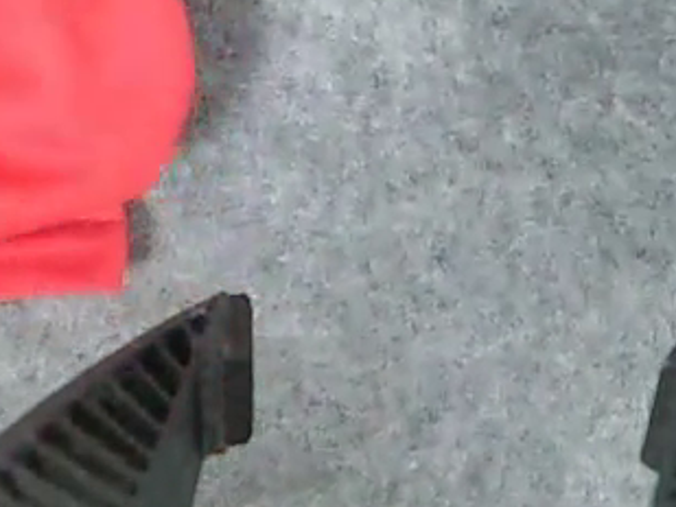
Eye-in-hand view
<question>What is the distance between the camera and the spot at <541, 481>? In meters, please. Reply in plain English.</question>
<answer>The distance from the camera to the spot at <541, 481> is 0.287 meters.</answer>
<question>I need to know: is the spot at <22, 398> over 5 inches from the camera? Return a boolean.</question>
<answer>true</answer>
